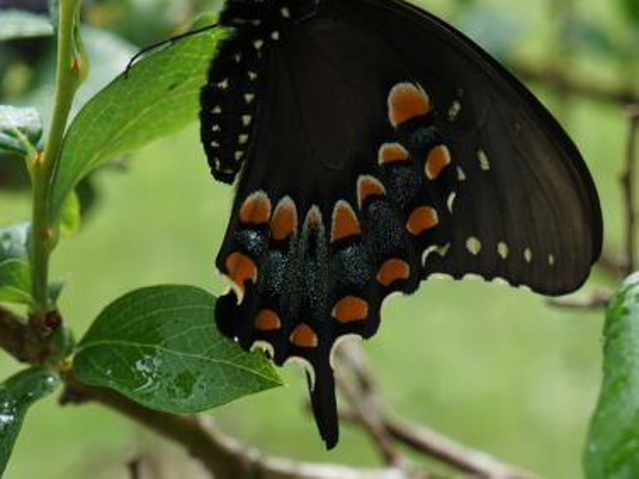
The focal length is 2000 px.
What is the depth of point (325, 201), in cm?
28.3
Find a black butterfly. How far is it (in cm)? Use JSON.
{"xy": [369, 162], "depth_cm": 28.6}
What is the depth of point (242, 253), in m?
0.27
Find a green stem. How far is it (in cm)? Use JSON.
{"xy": [63, 97], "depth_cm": 24.0}
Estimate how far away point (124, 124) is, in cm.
25.6
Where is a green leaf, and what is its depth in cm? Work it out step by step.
Location: (169, 352)
Endpoints: (85, 335), (281, 381)
Size in the image = √((281 − 85)² + (381 − 335)²) = 201 px
Real size ≈ 2.4 cm
Depth = focal length × real size ÷ size in the image = 2000 × 2.4 ÷ 201 = 23.9 cm
